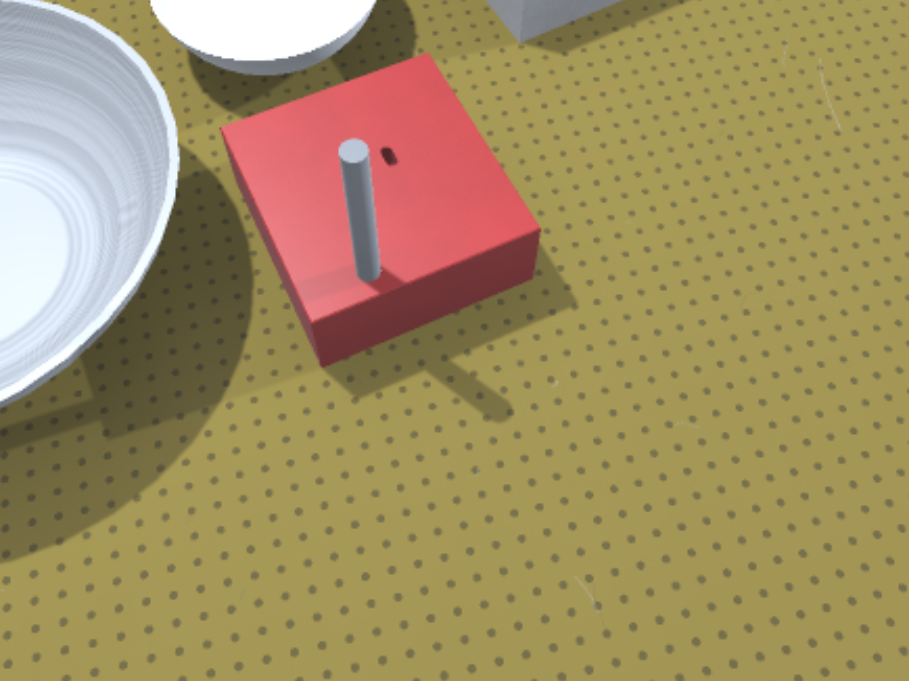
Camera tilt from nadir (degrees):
27
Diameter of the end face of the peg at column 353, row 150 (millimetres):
8
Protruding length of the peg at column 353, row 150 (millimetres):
61
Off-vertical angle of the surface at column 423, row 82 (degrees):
90
